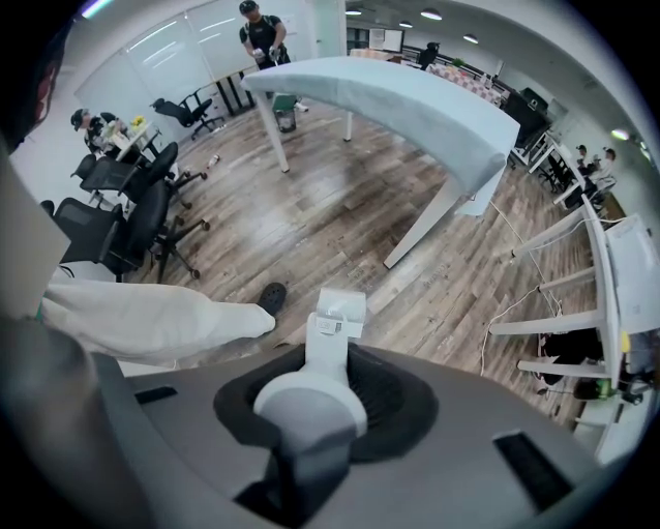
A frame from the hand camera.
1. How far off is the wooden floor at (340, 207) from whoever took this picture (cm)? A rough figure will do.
100
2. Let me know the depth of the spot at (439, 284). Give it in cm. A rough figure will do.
81
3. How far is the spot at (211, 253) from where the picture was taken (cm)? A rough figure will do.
95
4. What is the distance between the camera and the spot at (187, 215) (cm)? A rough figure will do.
109
